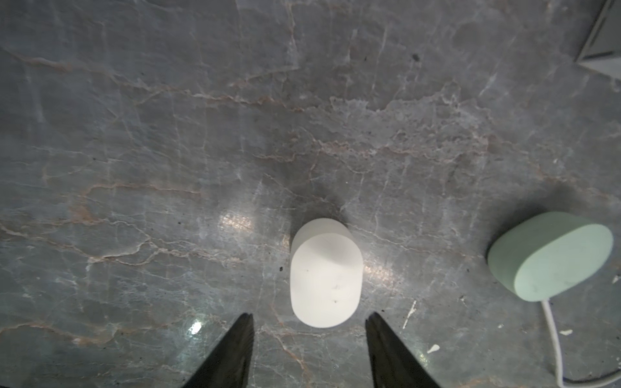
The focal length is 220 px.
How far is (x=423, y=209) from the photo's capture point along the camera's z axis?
137 mm

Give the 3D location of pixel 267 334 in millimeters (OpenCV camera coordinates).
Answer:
(-31, 96, 160)

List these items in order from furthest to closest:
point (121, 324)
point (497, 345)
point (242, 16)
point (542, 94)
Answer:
point (497, 345), point (121, 324), point (542, 94), point (242, 16)

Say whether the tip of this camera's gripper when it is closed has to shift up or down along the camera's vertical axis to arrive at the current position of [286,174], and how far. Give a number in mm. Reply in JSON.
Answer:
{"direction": "up", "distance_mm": 62}

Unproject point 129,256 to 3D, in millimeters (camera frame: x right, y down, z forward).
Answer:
(-109, 34, 132)

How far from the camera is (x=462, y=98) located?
0.384 feet

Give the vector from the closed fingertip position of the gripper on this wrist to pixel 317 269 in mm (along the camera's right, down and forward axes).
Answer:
(5, -15, 18)

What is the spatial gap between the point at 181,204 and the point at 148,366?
128 millimetres

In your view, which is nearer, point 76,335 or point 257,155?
point 257,155

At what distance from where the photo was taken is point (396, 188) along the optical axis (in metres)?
0.131

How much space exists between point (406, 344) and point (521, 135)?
15.8cm

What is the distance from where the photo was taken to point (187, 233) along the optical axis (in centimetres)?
13.0

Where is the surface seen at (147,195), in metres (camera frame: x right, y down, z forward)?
(-0.090, 0.000, 0.121)

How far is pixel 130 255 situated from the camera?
13.2 centimetres

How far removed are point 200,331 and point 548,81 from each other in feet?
0.843

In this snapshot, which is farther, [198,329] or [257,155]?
[198,329]

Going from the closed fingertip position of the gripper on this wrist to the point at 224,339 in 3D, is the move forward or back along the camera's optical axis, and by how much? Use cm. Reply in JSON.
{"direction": "back", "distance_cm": 1.9}

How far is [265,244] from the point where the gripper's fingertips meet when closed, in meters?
0.054

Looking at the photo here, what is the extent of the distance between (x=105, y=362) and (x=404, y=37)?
27.2cm

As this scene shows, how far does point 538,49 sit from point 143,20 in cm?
19.3

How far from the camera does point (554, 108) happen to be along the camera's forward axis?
0.401ft

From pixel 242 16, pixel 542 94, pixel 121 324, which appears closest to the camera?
pixel 242 16

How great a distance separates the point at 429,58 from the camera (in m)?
0.110

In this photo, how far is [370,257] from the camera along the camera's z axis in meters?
0.145

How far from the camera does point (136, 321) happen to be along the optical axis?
147 millimetres

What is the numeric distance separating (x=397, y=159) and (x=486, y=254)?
3.81 inches

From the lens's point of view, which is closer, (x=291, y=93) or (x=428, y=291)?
(x=291, y=93)
